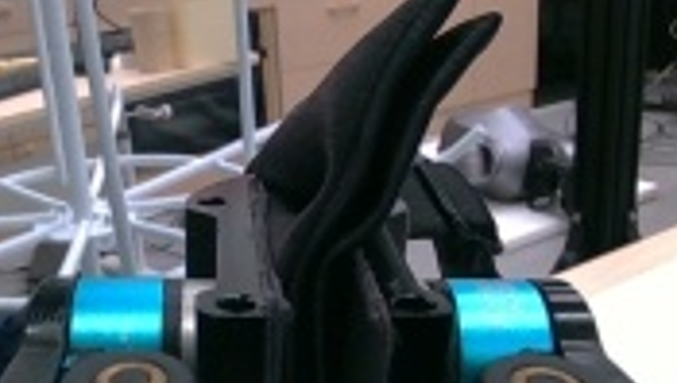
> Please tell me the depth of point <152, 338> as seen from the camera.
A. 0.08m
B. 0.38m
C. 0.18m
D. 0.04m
A
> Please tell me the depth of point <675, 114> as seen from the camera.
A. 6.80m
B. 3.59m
B
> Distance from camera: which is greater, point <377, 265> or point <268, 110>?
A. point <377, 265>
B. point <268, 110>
B
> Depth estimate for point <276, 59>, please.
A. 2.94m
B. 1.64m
A
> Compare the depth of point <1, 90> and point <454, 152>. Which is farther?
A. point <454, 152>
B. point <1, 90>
A
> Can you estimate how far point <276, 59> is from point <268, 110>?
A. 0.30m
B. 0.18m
B
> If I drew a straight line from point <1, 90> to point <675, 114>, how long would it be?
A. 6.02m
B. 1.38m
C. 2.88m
C
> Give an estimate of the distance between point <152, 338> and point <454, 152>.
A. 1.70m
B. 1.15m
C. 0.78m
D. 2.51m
D
